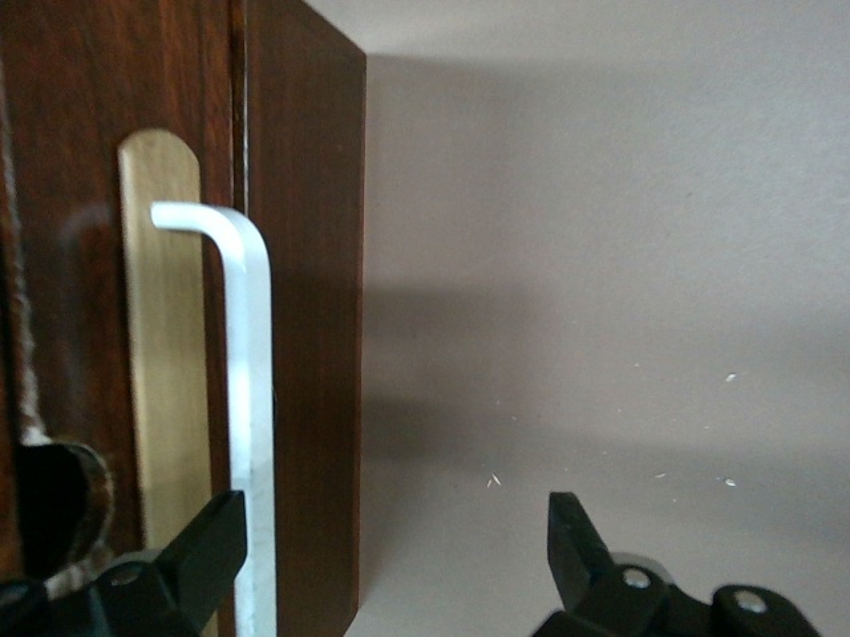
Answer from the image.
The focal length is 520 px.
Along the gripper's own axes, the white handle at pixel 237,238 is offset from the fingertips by 1.6in left, 3.4in up and 0.8in back.
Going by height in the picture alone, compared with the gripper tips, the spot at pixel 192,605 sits lower.
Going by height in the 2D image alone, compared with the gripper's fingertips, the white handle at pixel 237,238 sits higher.
